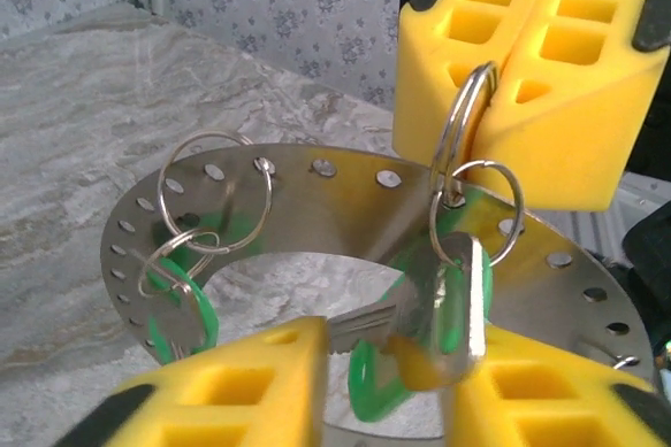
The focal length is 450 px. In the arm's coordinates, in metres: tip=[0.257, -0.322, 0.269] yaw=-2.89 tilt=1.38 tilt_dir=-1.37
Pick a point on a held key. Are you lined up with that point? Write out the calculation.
Held key: at (428, 324)
Where the gripper would land if it went straight down: (380, 341)
Offset right in the image ≈ 0.000 m
Offset up in the image ≈ -0.012 m (measured in the arm's xy plane; from this camera angle, the point appears above the landing spot)
Image right, in the arm's axes = (cos(yaw), sin(yaw)) = (cos(-2.89), sin(-2.89)) = (-0.969, -0.249)
Image up, in the arm's axes = (-sin(yaw), cos(yaw)) = (0.249, -0.969)
Move = offset right × image right + offset up × image up = 0.000 × (-0.969, -0.249) + (-0.012) × (0.249, -0.969) = (-0.003, 0.012) m
New position = tip + move = (0.257, -0.322) + (-0.003, 0.012) = (0.254, -0.310) m
Length of the move = √((-0.003)² + 0.012²) = 0.012 m
Lined up (within 0.02 m)? 0.012 < 0.02, so yes
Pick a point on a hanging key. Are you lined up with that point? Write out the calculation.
Hanging key: at (180, 313)
Where the gripper would land if it went straight down: (380, 341)
Offset right in the image ≈ -0.047 m
Offset up in the image ≈ 0.021 m
Image right, in the arm's axes = (cos(yaw), sin(yaw)) = (cos(-2.89), sin(-2.89)) = (-0.969, -0.249)
Image up, in the arm's axes = (-sin(yaw), cos(yaw)) = (0.249, -0.969)
Move = offset right × image right + offset up × image up = -0.047 × (-0.969, -0.249) + 0.021 × (0.249, -0.969) = (0.051, -0.009) m
New position = tip + move = (0.257, -0.322) + (0.051, -0.009) = (0.308, -0.331) m
Length of the move = √(0.051² + (-0.009)²) = 0.052 m
Lined up (within 0.02 m)? 0.052 ≥ 0.02, so no
